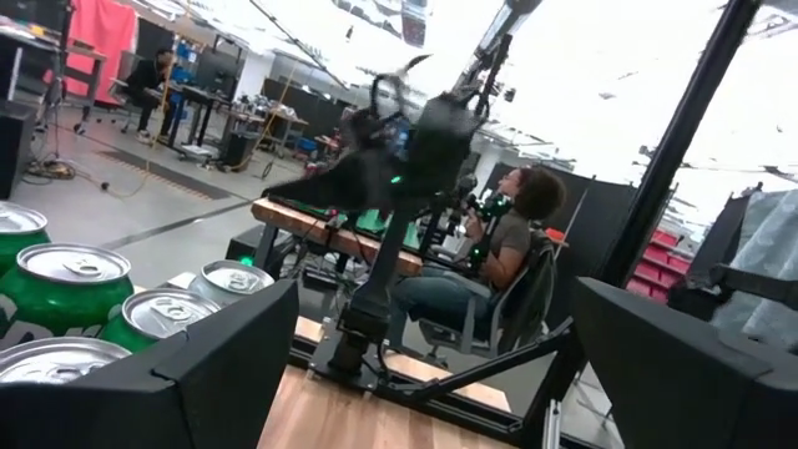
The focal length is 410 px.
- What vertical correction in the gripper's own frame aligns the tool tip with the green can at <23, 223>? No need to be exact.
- 0.03 meters down
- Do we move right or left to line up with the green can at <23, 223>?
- left
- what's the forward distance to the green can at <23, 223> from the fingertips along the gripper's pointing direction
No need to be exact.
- 0.15 meters
